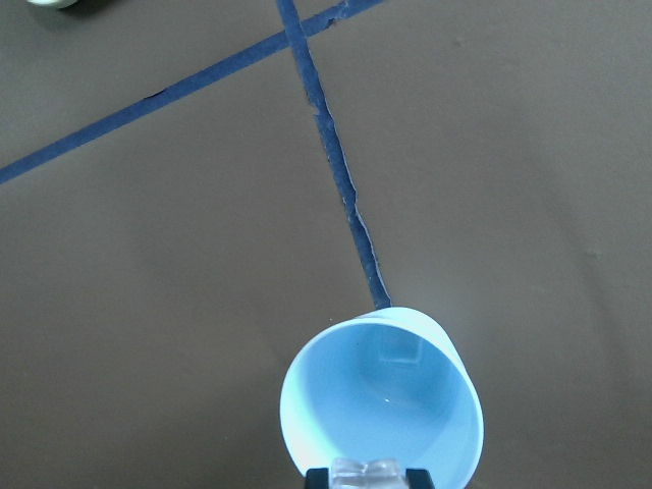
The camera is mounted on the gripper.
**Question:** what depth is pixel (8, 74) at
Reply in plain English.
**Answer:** From the viewpoint of this photo, pixel (8, 74) is 32.0 cm away.

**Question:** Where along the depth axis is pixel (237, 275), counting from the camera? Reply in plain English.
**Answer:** The camera is separated from pixel (237, 275) by 28.1 cm.

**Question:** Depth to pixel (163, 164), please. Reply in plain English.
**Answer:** Pixel (163, 164) lies at roughly 29.1 cm from the camera.

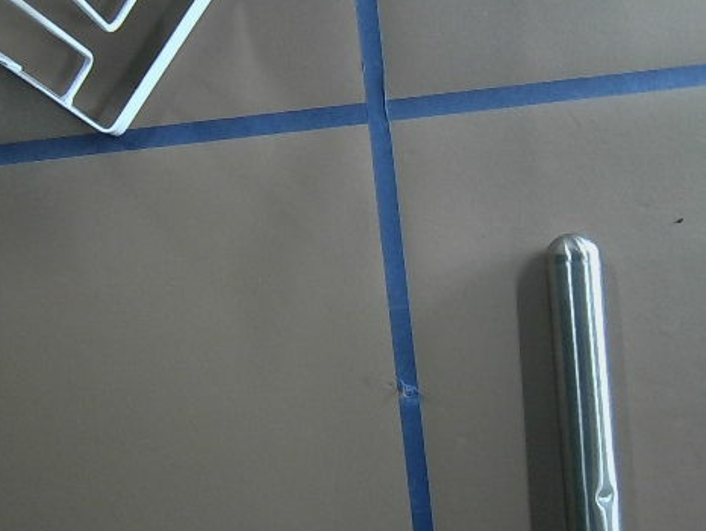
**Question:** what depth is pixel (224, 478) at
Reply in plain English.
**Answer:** From the viewpoint of this photo, pixel (224, 478) is 34.3 cm away.

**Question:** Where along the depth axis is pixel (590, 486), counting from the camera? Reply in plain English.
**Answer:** The camera is separated from pixel (590, 486) by 32.5 cm.

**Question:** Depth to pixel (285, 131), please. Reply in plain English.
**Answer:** Pixel (285, 131) lies at roughly 33.3 cm from the camera.

